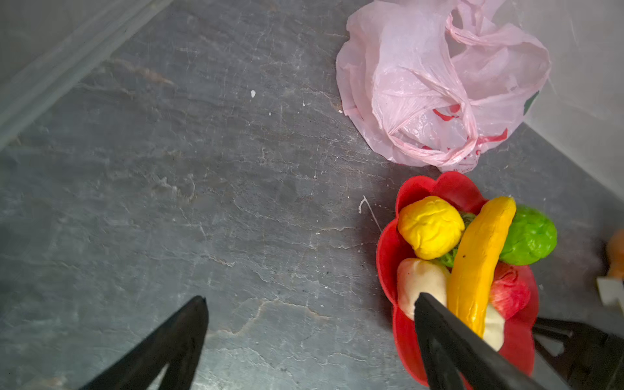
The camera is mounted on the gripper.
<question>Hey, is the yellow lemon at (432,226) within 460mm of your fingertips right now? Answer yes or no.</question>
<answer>Yes.</answer>
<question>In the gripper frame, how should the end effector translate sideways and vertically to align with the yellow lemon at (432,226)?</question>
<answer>13.8cm to the right; 5.9cm down.</answer>
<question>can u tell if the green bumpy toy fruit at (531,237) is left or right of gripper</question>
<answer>Right.</answer>
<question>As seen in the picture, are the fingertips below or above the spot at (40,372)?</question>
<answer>Above.</answer>
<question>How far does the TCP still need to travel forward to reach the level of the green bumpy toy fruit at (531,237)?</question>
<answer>13.5cm.</answer>
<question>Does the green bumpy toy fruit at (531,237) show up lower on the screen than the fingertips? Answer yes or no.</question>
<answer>No.</answer>
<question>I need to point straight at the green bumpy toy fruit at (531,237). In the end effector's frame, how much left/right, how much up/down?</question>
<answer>25.6cm to the right; 7.5cm down.</answer>
